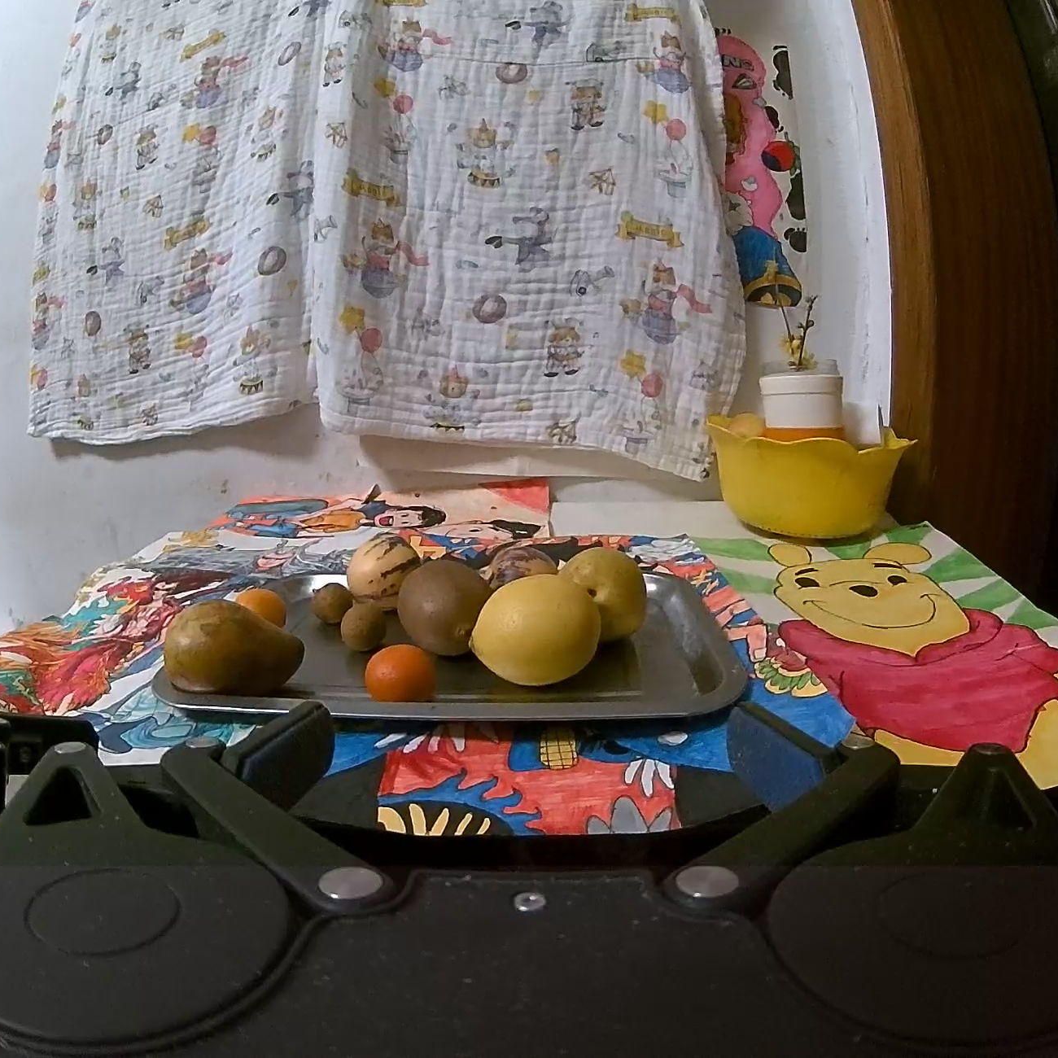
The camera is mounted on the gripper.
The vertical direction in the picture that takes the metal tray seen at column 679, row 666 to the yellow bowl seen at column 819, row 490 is up.
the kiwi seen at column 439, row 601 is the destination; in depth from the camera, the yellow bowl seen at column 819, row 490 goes closer
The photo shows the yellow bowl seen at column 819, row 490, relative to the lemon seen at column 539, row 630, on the right.
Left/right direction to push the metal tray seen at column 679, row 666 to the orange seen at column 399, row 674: left.
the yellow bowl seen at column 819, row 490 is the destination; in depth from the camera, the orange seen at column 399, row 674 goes farther
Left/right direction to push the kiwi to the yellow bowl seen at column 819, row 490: right.
